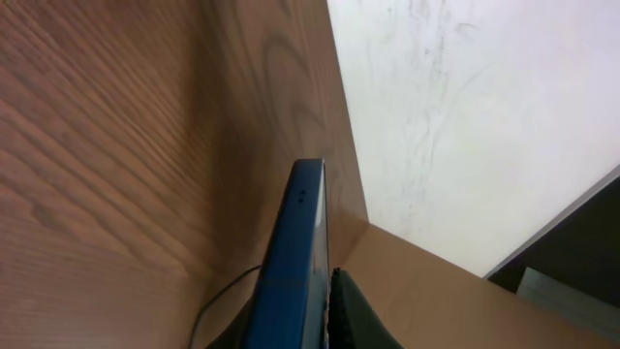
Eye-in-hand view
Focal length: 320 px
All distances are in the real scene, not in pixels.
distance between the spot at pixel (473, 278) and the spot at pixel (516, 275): 11.3 cm
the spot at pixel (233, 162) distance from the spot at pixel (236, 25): 14.4 cm
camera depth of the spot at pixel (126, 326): 32.2 cm
